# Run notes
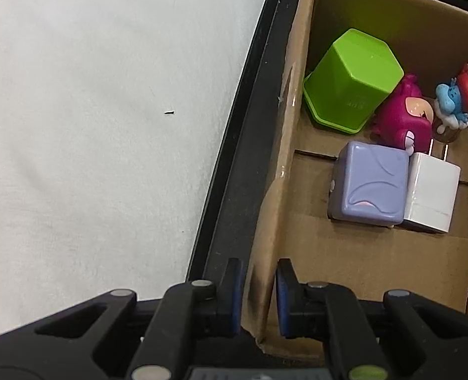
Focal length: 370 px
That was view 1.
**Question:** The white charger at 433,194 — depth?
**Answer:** 21.2 centimetres

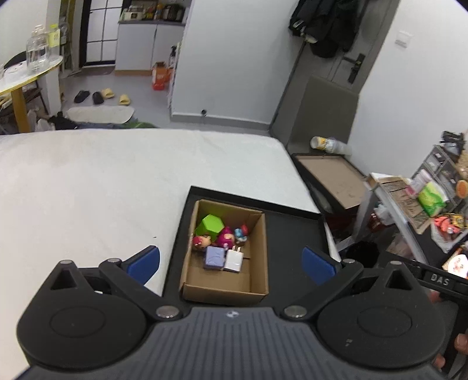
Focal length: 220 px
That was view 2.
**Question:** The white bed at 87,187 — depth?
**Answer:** 53.7 centimetres

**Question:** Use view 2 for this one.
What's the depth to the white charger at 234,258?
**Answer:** 47.8 centimetres

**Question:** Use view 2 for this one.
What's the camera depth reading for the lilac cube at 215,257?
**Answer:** 44.6 centimetres

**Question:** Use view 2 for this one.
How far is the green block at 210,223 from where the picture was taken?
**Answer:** 48.7 centimetres

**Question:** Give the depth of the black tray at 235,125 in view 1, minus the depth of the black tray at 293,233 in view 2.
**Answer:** -35.8 centimetres

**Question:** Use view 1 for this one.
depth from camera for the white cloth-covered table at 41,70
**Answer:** 29.8 centimetres

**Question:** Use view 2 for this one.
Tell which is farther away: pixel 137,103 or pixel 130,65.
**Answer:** Pixel 130,65

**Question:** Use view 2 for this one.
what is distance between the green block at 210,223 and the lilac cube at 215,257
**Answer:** 7.9 centimetres

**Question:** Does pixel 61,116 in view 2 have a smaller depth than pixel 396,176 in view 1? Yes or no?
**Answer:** No

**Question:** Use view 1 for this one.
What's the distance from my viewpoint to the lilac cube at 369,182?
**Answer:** 19.6 centimetres

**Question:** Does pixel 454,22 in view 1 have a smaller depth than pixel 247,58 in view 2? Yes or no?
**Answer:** Yes

